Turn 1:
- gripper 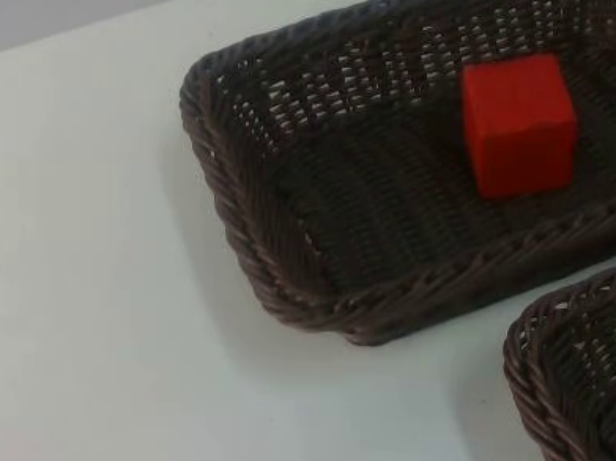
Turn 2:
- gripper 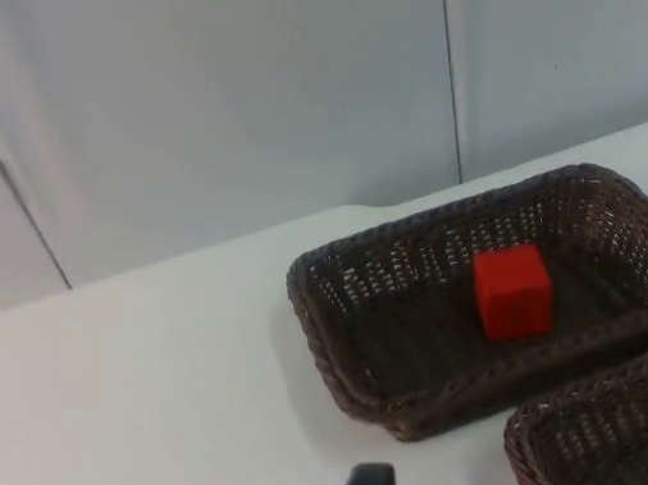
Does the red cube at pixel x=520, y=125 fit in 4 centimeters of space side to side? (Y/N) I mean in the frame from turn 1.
N.
